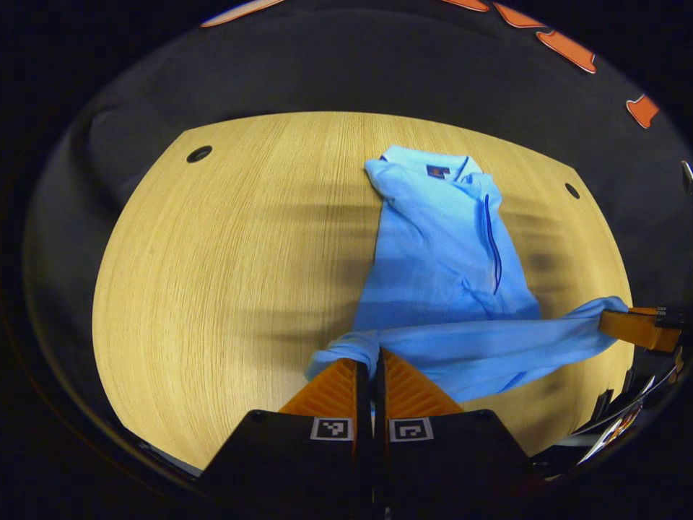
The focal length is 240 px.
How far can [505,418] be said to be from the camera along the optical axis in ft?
0.576

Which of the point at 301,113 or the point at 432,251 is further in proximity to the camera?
the point at 301,113

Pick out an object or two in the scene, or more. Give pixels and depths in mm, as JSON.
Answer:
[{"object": "light blue shirt", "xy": [439, 253], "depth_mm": 261}, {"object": "wooden table", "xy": [234, 274], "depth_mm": 276}]

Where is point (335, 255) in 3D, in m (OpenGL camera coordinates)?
(-0.014, 0.007, -0.285)

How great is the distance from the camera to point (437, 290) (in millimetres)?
240

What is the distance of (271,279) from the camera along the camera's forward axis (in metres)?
0.273

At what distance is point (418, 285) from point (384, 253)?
62 mm

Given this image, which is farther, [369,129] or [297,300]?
[369,129]

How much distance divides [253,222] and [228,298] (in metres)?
0.128

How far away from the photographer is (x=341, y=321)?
0.245 metres

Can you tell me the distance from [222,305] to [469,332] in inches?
10.65

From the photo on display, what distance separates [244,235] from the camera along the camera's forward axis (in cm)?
30.2

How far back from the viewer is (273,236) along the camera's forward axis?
0.986ft

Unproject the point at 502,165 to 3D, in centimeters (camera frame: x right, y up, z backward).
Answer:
(34.0, 24.6, -38.9)

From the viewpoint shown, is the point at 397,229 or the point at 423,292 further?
the point at 397,229

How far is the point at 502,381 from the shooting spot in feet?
0.512

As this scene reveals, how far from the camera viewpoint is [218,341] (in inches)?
9.05

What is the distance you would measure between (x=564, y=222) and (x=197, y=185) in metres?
0.748
